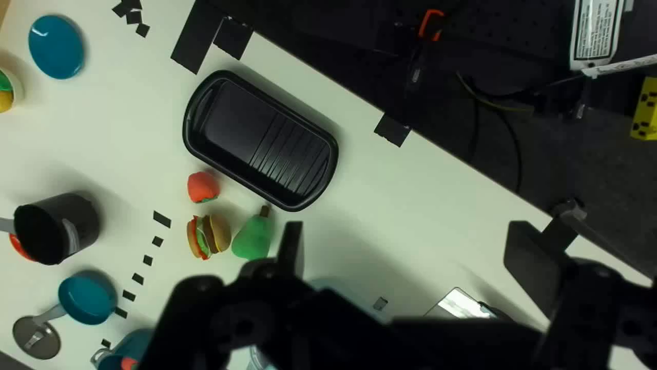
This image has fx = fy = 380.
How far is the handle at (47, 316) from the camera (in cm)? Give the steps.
Physical size ≈ 7.5 cm
Opposite edges: (34, 323), (63, 308)
Size in pixels = sqrt((63 - 34)^2 + (323 - 308)^2) = 33 px
Distance from the camera = focal length * physical size / size in pixels = 380 * 7.5 / 33 = 86.4 cm
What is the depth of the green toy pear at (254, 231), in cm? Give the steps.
Physical size ≈ 5.3 cm
Opposite edges: (241, 228), (271, 236)
Size in pixels = sqrt((271 - 241)^2 + (236 - 228)^2) = 31 px
Distance from the camera = focal length * physical size / size in pixels = 380 * 5.3 / 31 = 65.0 cm
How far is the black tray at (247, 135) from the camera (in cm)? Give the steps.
Physical size ≈ 26.7 cm
Opposite edges: (190, 99), (327, 184)
Size in pixels = sqrt((327 - 190)^2 + (184 - 99)^2) = 161 px
Distance from the camera = focal length * physical size / size in pixels = 380 * 26.7 / 161 = 63.0 cm
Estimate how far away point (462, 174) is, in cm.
61.6
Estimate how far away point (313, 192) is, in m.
0.640
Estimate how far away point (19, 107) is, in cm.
69.3
